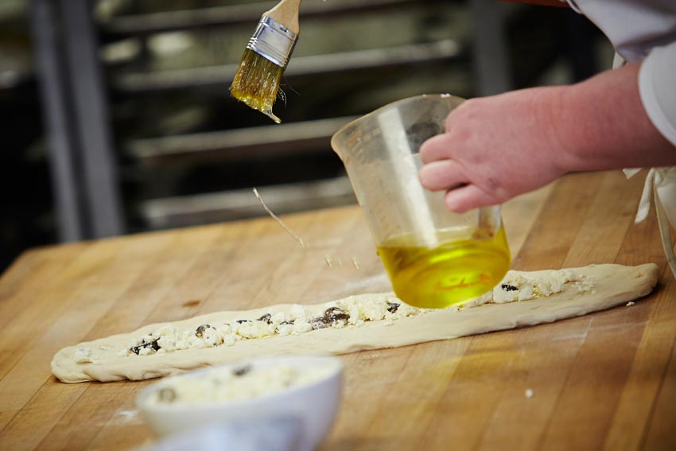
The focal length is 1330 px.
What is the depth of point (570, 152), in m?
0.921
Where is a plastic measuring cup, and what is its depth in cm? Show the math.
Pixel: (418, 212)
Edges: (372, 112), (464, 301)
Size in pixels = sqrt((464 - 372)^2 + (301 - 112)^2) = 210 px
Actual size ≈ 15.0 cm
Depth = focal length * actual size / size in pixels = 1330 * 15.0 / 210 = 95.0 cm
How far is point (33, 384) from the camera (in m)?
1.101
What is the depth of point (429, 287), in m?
0.956
